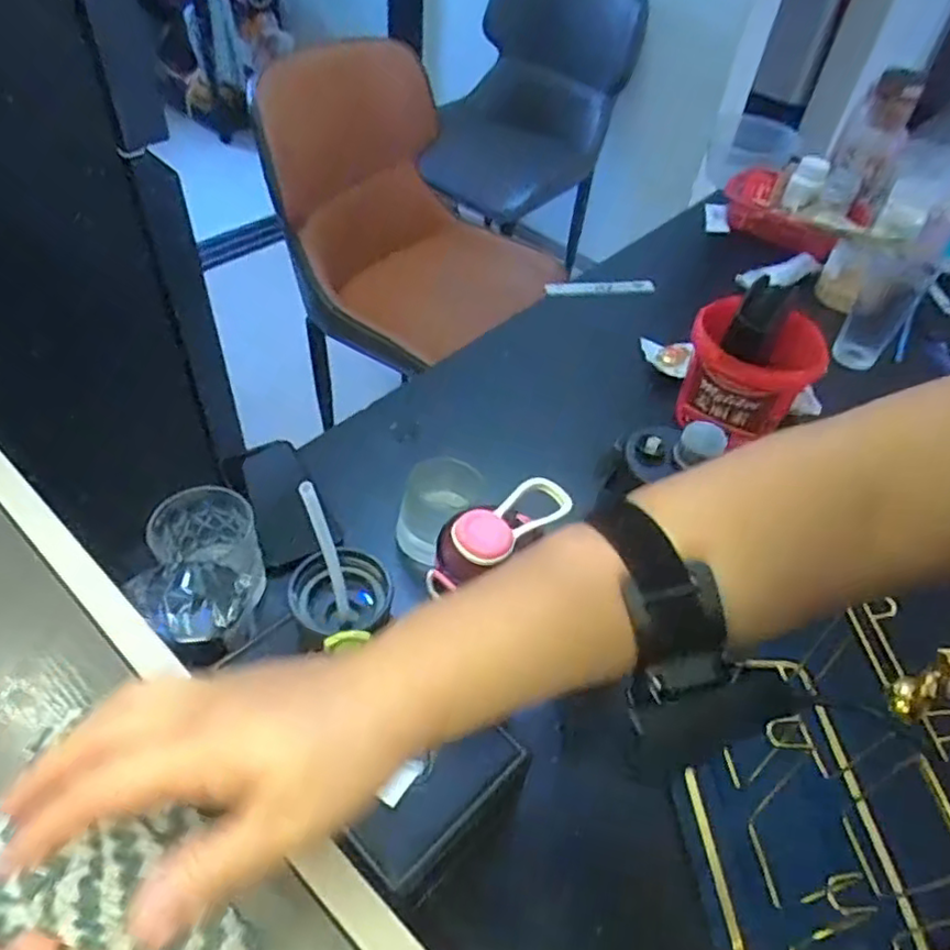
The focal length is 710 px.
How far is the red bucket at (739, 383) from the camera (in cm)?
77.8
